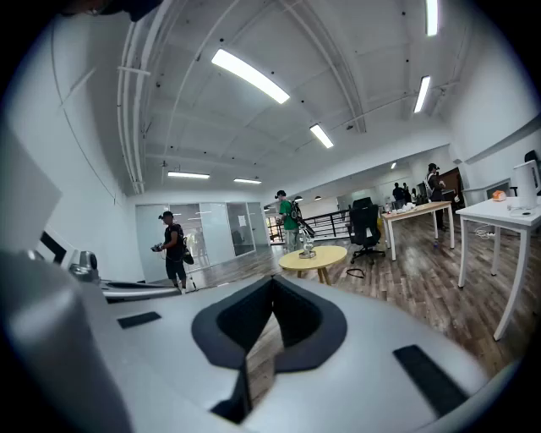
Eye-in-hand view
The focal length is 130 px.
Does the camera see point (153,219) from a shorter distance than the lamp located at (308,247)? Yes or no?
no

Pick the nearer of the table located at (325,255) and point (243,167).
the table located at (325,255)

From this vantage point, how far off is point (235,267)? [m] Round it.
about 3.58 metres

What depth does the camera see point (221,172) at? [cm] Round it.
about 494 centimetres

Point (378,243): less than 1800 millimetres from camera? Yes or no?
no

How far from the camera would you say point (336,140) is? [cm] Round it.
about 390 centimetres

